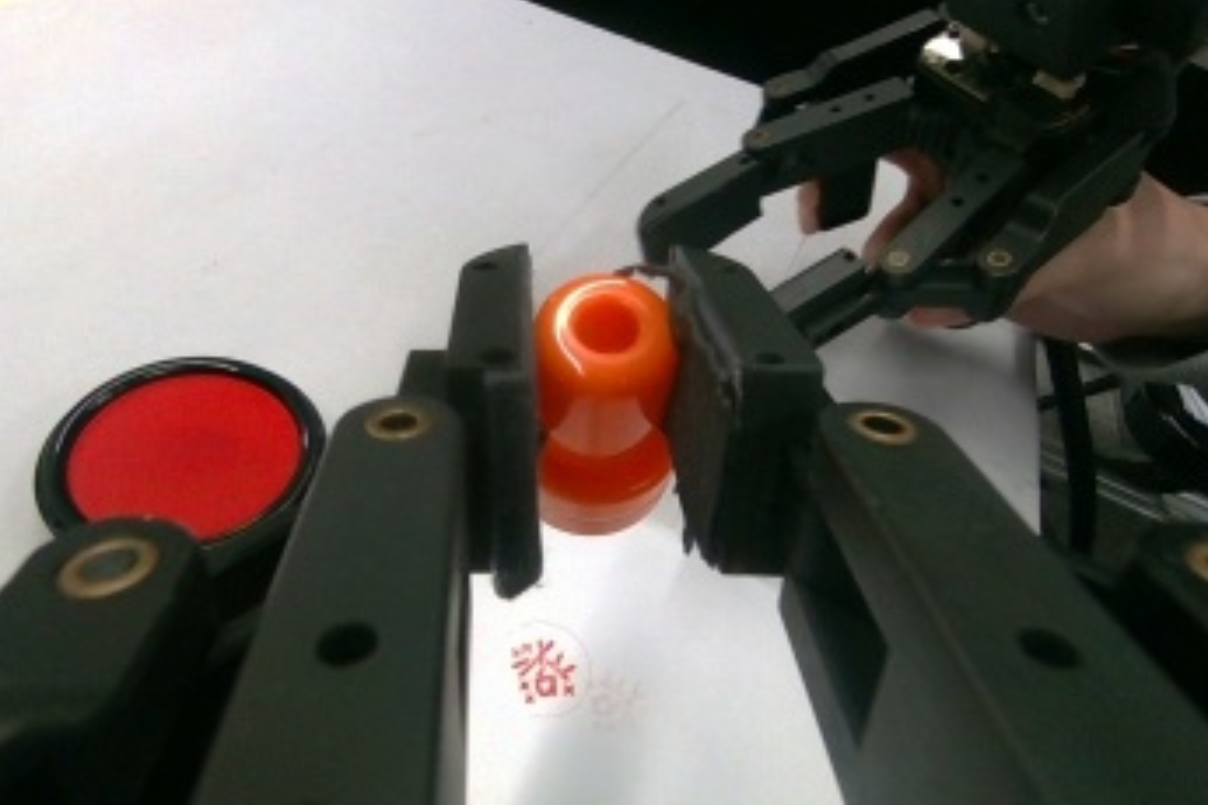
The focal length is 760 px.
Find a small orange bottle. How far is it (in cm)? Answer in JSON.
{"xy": [604, 344], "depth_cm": 10.3}
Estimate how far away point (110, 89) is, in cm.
32.7
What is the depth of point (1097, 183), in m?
0.190
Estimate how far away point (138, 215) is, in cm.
27.3
